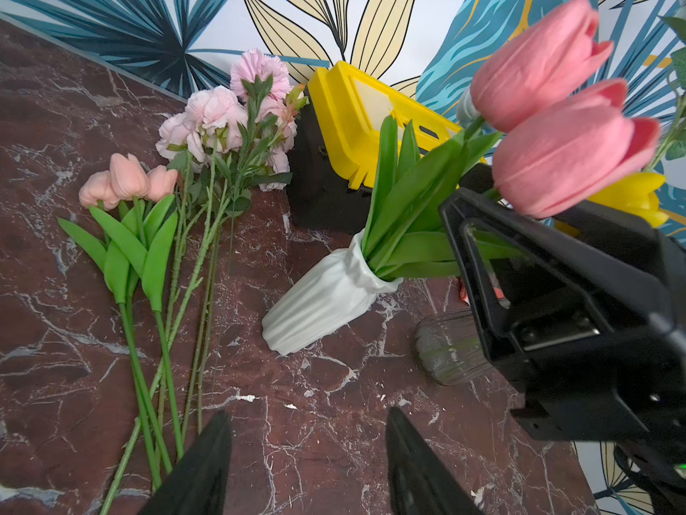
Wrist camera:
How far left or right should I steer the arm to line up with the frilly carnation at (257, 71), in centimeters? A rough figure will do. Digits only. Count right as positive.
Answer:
-6
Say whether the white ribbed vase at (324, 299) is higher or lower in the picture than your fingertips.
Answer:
higher
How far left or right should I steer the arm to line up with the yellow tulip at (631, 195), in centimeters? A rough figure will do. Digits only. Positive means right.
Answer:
16
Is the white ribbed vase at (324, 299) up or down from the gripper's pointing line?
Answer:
down
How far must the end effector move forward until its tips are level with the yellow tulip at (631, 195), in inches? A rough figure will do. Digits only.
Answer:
3
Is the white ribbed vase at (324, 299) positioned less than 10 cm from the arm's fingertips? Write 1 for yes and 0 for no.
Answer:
0
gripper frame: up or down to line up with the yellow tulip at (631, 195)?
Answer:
up
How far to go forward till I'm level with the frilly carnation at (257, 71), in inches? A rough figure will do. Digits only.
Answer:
14
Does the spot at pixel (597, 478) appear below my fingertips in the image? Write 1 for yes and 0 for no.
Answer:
1
